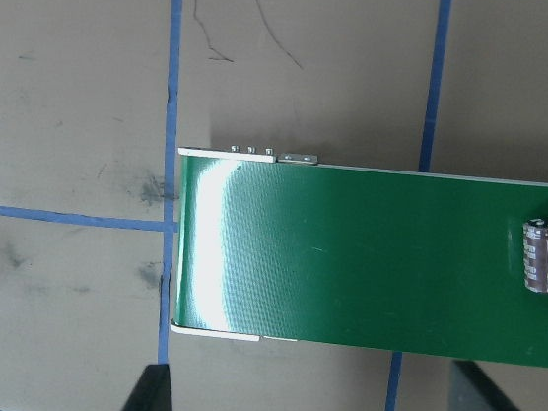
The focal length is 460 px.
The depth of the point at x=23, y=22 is 43.8 cm.
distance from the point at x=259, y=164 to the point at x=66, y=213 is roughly 22.7 cm
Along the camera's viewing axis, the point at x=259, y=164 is 37.1 cm out.
